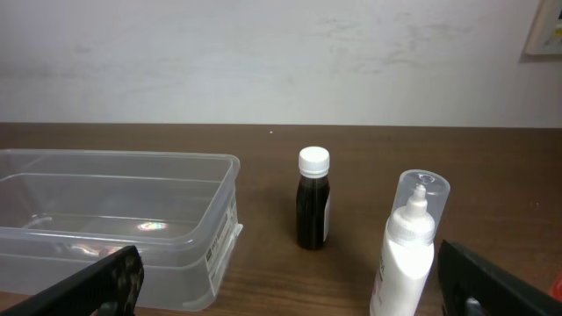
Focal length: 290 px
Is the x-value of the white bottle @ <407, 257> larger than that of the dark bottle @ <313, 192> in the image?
Yes
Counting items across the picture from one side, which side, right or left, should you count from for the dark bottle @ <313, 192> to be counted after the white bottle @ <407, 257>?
Right
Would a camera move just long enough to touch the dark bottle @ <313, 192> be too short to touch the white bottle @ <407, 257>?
No
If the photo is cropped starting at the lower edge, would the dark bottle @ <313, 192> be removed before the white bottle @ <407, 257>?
No
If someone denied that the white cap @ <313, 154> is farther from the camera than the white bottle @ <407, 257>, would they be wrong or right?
Wrong
